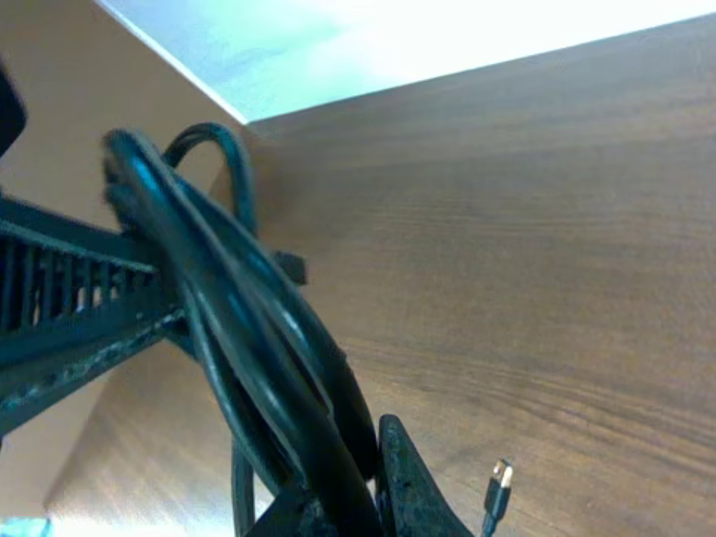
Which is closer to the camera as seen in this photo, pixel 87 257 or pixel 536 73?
pixel 87 257

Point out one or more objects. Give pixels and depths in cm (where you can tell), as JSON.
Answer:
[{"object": "cables", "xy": [233, 322]}, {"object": "small plug", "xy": [497, 481], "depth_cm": 37.3}]

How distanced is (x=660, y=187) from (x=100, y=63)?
0.88 m

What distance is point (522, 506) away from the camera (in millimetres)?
362

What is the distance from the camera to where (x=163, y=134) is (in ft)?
3.06

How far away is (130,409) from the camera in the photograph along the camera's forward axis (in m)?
0.80

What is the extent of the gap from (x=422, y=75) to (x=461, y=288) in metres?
0.36

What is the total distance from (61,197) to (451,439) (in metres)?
0.76

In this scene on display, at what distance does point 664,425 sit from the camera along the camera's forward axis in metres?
0.33

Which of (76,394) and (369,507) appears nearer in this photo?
(369,507)

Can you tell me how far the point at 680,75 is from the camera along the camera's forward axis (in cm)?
44.2

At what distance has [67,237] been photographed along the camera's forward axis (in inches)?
5.67

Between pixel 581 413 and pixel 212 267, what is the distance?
362mm

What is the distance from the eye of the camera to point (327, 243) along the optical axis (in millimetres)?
668

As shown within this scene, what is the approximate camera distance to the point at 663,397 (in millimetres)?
336

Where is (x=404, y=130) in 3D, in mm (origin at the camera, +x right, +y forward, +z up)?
(66, 678, 194)

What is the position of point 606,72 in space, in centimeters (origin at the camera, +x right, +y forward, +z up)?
(26.1, 49.8, 20.6)

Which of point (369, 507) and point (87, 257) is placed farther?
point (87, 257)
